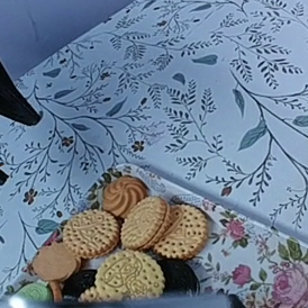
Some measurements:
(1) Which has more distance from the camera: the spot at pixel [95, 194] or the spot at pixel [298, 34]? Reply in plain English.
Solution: The spot at pixel [298, 34] is further away.
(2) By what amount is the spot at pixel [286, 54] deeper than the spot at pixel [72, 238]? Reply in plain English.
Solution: Something like 8.4 cm.
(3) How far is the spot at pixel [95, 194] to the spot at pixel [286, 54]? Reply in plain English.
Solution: My estimate is 24.9 cm.
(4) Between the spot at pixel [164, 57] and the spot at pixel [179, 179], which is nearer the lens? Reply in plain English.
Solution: The spot at pixel [179, 179], I think.
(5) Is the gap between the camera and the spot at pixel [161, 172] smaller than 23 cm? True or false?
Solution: false
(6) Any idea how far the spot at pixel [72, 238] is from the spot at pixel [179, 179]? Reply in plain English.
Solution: Estimated: 10.7 cm.
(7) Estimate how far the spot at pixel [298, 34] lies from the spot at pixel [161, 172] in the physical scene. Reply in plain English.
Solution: 22.7 cm or so.
